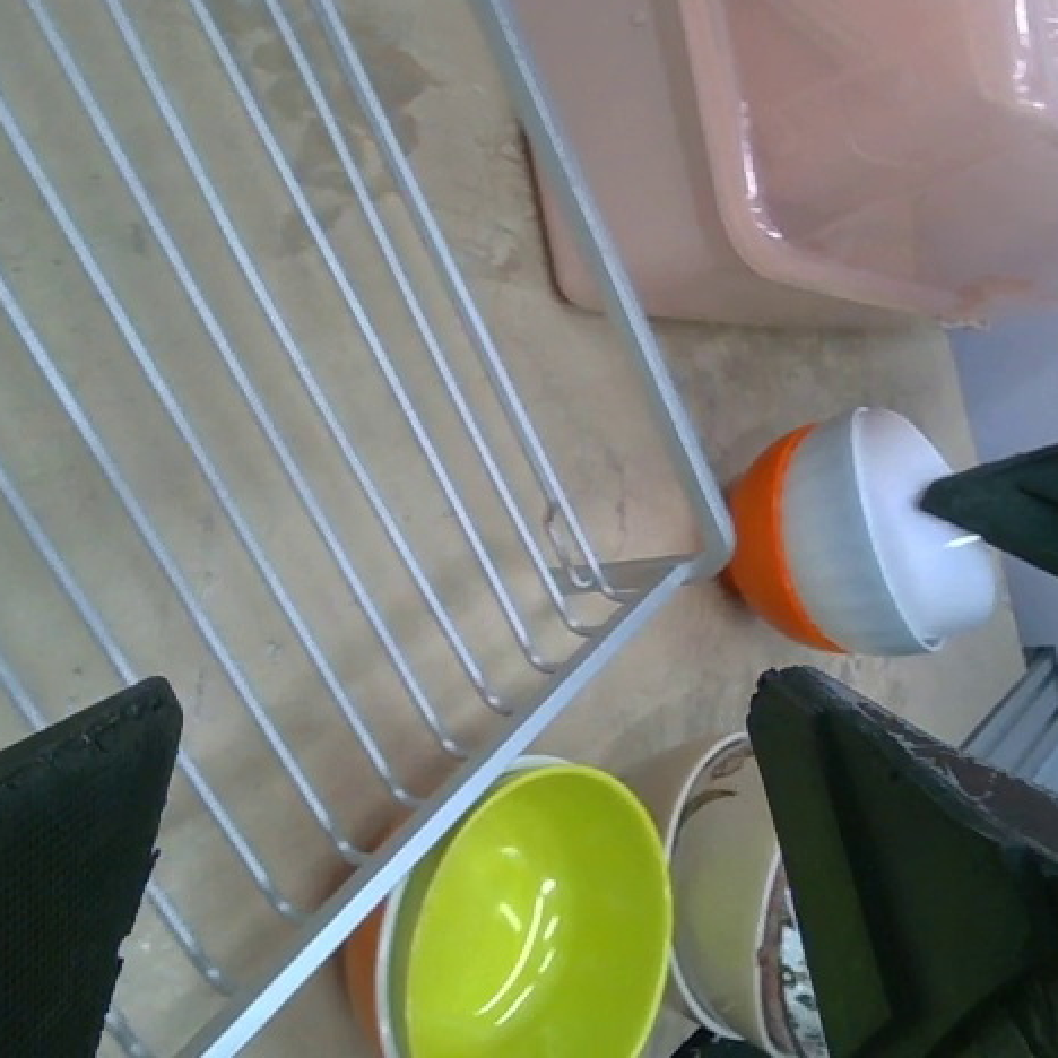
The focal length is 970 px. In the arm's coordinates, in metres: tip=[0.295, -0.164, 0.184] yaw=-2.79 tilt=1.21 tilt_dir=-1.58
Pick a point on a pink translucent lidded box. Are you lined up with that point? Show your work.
Pink translucent lidded box: at (918, 132)
Spot straight below the gripper: (78, 717)
Offset right in the image ≈ 0.181 m
Offset up in the image ≈ 0.187 m
Image right, in the arm's axes = (cos(yaw), sin(yaw)) = (cos(-2.79), sin(-2.79)) = (-0.939, -0.344)
Image up, in the arm's axes = (-sin(yaw), cos(yaw)) = (0.344, -0.939)
Move = offset right × image right + offset up × image up = 0.181 × (-0.939, -0.344) + 0.187 × (0.344, -0.939) = (-0.106, -0.238) m
Target = tip + move = (0.295, -0.164) + (-0.106, -0.238) = (0.189, -0.402) m
Length of the move = √((-0.106)² + (-0.238)²) = 0.261 m
Lined up (within 0.02 m)? 0.261 ≥ 0.02, so no
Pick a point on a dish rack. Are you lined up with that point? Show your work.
Dish rack: at (238, 358)
Spot straight below the gripper: (78, 717)
Offset right in the image ≈ 0.038 m
Offset up in the image ≈ 0.119 m
Image right, in the arm's axes = (cos(yaw), sin(yaw)) = (cos(-2.79), sin(-2.79)) = (-0.939, -0.344)
Image up, in the arm's axes = (-sin(yaw), cos(yaw)) = (0.344, -0.939)
Move = offset right × image right + offset up × image up = 0.038 × (-0.939, -0.344) + 0.119 × (0.344, -0.939) = (0.005, -0.125) m
Target = tip + move = (0.295, -0.164) + (0.005, -0.125) = (0.300, -0.289) m
Length of the move = √(0.005² + (-0.125)²) = 0.125 m
Lined up (within 0.02 m)? 0.125 ≥ 0.02, so no
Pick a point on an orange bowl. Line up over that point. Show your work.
Orange bowl: at (760, 554)
Spot straight below the gripper: (78, 717)
Offset right in the image ≈ 0.279 m
Offset up in the image ≈ 0.082 m
Image right, in the arm's axes = (cos(yaw), sin(yaw)) = (cos(-2.79), sin(-2.79)) = (-0.939, -0.344)
Image up, in the arm's axes = (-sin(yaw), cos(yaw)) = (0.344, -0.939)
Move = offset right × image right + offset up × image up = 0.279 × (-0.939, -0.344) + 0.082 × (0.344, -0.939) = (-0.234, -0.173) m
Target = tip + move = (0.295, -0.164) + (-0.234, -0.173) = (0.061, -0.337) m
Length of the move = √((-0.234)² + (-0.173)²) = 0.291 m
Lined up to begin with (within 0.02 m)? 0.291 ≥ 0.02, so no
